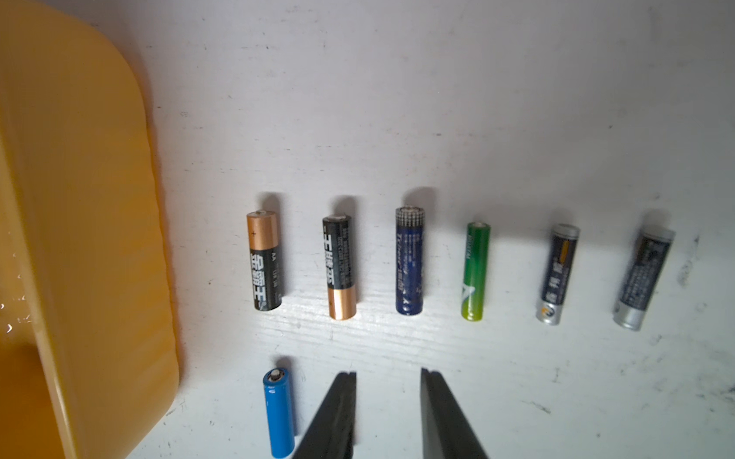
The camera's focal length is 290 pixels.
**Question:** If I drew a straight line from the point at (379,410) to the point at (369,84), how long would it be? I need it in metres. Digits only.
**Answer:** 0.162

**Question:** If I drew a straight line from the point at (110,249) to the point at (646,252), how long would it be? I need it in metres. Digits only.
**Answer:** 0.230

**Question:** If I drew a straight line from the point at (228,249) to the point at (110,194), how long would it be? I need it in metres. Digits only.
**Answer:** 0.055

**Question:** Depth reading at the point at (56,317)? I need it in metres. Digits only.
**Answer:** 0.118

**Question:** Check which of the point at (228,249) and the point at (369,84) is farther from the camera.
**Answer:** point at (228,249)

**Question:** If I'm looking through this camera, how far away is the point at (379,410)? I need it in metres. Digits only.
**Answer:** 0.170

